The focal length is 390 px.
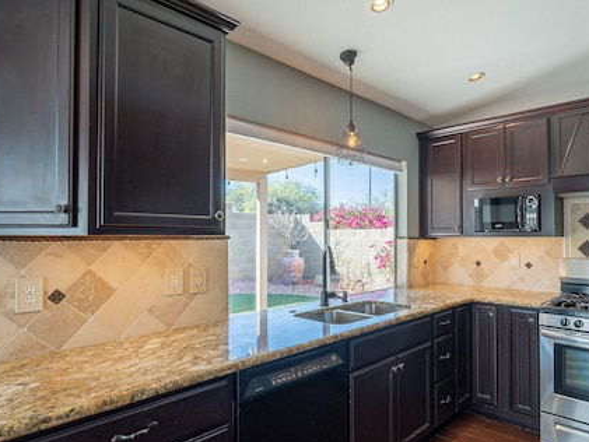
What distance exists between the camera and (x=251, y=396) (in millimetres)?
1592

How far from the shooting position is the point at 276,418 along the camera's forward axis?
5.53 ft

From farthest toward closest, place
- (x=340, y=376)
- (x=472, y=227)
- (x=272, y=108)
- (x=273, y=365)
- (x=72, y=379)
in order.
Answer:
1. (x=472, y=227)
2. (x=272, y=108)
3. (x=340, y=376)
4. (x=273, y=365)
5. (x=72, y=379)

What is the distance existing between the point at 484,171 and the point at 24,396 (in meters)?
3.36

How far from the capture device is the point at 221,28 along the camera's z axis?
6.28 ft

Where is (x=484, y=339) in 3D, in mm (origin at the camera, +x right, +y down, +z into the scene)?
(1532, 949, 2934)

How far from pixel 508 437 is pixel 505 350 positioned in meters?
0.61

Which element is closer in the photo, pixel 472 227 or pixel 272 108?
pixel 272 108

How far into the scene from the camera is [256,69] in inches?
98.6

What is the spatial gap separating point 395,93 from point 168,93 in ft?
6.84

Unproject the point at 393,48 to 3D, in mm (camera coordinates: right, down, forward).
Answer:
(675, -1148, 2566)

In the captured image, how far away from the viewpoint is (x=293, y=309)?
2689 millimetres

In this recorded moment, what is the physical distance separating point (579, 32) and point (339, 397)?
9.09ft

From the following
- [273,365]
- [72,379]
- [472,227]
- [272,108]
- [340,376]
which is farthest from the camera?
[472,227]

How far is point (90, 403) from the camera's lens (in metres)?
1.22

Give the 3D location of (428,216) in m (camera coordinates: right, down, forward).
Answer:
(1.34, -0.05, 3.73)

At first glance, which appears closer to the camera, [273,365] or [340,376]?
[273,365]

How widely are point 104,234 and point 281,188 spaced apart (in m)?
1.69

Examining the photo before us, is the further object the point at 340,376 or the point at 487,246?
the point at 487,246

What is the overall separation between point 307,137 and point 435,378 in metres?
1.96

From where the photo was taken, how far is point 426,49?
2600 millimetres

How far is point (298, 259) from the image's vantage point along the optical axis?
314 cm

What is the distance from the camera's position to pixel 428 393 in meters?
2.60
